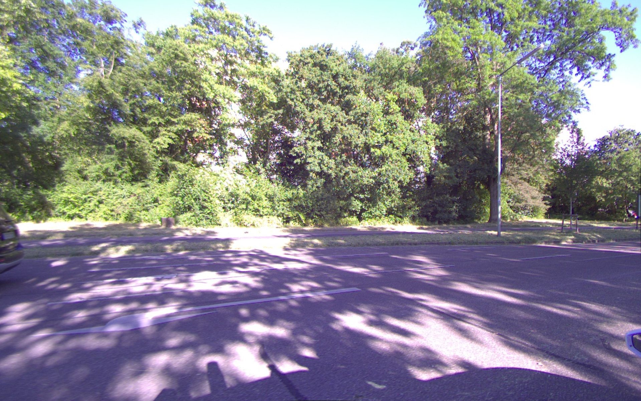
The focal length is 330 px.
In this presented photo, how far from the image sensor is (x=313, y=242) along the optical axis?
13.6 meters

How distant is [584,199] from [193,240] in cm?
6674

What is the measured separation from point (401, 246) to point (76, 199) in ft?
62.5

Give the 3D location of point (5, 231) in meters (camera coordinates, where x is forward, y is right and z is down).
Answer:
(5.55, -5.36, 0.47)

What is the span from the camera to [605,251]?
11666mm

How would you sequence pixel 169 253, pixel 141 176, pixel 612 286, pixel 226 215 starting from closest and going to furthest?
pixel 612 286, pixel 169 253, pixel 226 215, pixel 141 176

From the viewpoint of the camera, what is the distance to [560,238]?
17866 millimetres

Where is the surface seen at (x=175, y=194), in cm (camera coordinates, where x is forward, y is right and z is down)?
(1935, -869, -48)

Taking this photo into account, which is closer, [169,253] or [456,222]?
[169,253]

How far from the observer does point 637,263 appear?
8911 millimetres

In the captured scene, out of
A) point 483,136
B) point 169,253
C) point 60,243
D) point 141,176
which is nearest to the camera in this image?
point 169,253

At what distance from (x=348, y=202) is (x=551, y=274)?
16.3 meters

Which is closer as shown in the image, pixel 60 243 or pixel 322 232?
pixel 60 243

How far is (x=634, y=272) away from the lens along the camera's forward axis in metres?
7.59

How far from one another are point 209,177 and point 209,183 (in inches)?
35.8

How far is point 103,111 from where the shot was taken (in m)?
21.1

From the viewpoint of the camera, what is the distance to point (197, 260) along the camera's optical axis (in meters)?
8.91

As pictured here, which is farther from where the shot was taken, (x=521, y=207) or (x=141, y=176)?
(x=521, y=207)

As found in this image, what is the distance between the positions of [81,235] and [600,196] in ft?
190

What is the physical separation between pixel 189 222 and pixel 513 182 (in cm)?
3505

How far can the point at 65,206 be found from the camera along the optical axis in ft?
63.1

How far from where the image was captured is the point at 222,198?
2160cm

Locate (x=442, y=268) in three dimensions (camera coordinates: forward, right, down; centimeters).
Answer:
(814, 296, 156)
